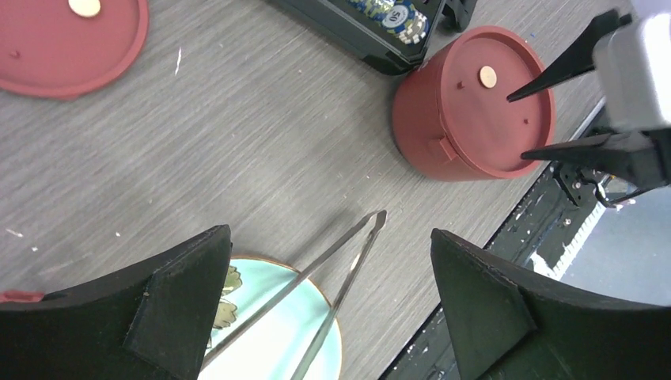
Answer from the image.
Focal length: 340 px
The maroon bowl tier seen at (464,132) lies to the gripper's right.
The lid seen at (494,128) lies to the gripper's right.
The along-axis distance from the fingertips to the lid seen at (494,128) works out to 0.174 m.
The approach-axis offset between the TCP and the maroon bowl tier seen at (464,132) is 0.159 m.
